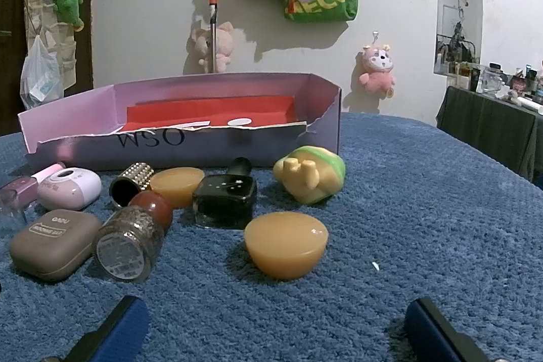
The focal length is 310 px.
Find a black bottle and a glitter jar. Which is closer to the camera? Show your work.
Black bottle: pixel (226, 192), depth ≈ 16.9 cm
Glitter jar: pixel (129, 244), depth ≈ 12.2 cm
Depths: 12.2 < 16.9
Closer to the camera: glitter jar
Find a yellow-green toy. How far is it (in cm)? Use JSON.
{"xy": [310, 173], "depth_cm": 18.0}
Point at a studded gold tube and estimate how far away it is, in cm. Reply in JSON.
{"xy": [132, 181], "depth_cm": 17.9}
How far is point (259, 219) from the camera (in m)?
0.149
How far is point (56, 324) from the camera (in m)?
0.100
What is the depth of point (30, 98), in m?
0.787
